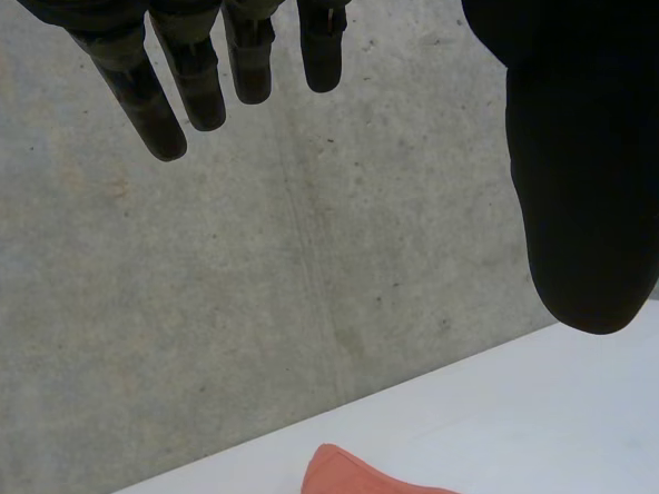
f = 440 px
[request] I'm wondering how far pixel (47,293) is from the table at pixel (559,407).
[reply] 69.1 cm
